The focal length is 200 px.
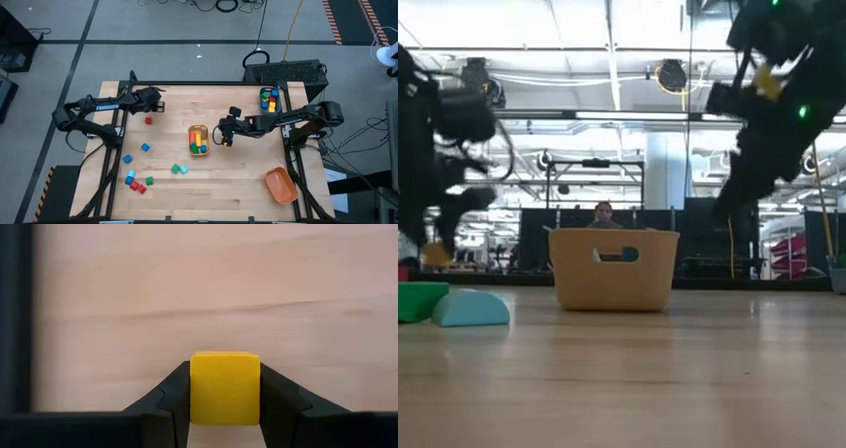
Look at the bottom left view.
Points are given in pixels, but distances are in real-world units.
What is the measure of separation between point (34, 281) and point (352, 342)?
9.15 inches

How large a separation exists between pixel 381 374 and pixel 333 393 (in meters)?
0.035

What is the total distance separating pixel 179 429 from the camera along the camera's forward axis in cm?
7.2

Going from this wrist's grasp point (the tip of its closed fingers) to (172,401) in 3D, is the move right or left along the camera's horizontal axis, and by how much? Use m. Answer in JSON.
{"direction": "left", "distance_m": 0.019}

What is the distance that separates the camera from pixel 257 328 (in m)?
0.140

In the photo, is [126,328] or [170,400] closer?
[170,400]

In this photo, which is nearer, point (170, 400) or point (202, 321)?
point (170, 400)

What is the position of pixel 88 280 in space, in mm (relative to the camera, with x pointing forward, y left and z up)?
(147, 82, 42)

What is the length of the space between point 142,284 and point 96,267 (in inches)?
1.47

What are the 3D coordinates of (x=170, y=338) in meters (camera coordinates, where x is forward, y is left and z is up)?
(0.141, 0.021, -0.001)

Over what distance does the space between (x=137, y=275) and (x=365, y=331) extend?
166 mm

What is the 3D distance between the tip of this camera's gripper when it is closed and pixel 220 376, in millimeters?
24

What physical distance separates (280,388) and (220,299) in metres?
0.085

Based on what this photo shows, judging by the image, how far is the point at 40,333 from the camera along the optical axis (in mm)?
144

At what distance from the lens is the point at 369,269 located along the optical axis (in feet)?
0.466

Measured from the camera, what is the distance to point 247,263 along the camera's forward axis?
0.145 meters

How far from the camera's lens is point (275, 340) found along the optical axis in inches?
5.48

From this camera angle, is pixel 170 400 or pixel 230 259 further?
pixel 230 259

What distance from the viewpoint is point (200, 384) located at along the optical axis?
0.282ft

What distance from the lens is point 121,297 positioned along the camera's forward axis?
0.475 feet

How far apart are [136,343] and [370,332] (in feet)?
0.534

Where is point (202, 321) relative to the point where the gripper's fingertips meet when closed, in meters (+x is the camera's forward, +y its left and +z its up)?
(0.032, 0.009, 0.030)

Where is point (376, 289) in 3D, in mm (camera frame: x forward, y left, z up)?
(141, -124, 35)

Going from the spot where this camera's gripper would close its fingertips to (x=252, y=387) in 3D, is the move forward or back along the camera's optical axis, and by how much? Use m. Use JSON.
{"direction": "back", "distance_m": 0.024}

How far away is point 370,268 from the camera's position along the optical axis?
14.2 cm
